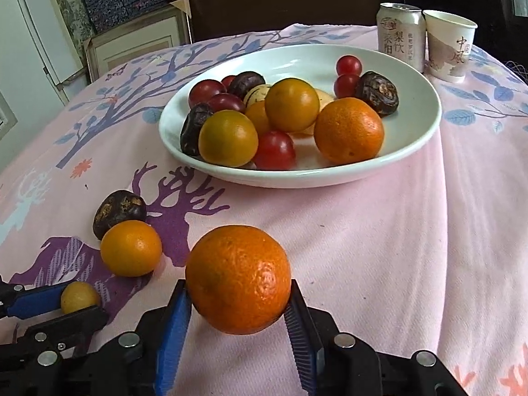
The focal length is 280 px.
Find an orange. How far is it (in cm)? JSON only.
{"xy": [237, 268], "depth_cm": 9.5}
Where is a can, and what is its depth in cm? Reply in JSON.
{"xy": [402, 25], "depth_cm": 22.6}
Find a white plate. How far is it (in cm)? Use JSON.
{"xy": [414, 122], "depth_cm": 18.4}
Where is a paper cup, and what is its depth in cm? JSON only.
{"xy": [445, 44], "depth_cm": 21.2}
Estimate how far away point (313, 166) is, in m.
0.192
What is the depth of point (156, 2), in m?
1.016
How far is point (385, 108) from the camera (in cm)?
20.6
